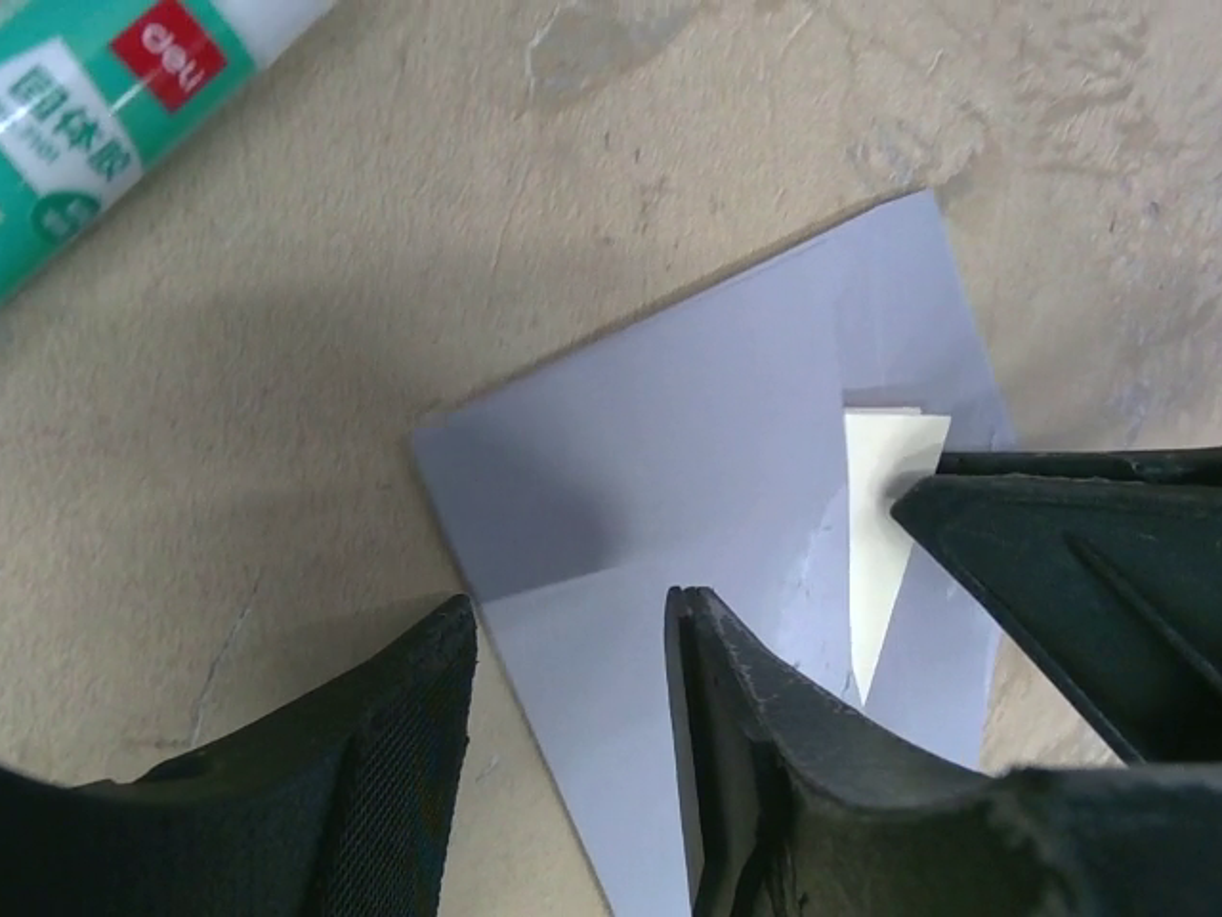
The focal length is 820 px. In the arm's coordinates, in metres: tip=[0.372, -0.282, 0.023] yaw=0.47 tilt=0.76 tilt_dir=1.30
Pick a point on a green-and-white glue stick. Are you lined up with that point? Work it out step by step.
Green-and-white glue stick: pixel (25, 128)
Going straight down, the gripper lands at: (547, 574)
Gap right in the image ≈ -0.069 m
Gap up in the image ≈ 0.076 m
Image right, in the arm's axes = (cos(yaw), sin(yaw)) = (cos(0.47), sin(0.47)) = (0.892, 0.453)
Image up, in the arm's axes = (-sin(yaw), cos(yaw)) = (-0.453, 0.892)
Move = gap right × image right + gap up × image up = -0.069 × (0.892, 0.453) + 0.076 × (-0.453, 0.892) = (-0.096, 0.037) m
Target = tip + move = (0.372, -0.282) + (-0.096, 0.037) = (0.276, -0.245) m
Distance to move = √((-0.096)² + 0.037²) = 0.103 m
Lined up (within 0.02 m)? 0.103 ≥ 0.02, so no
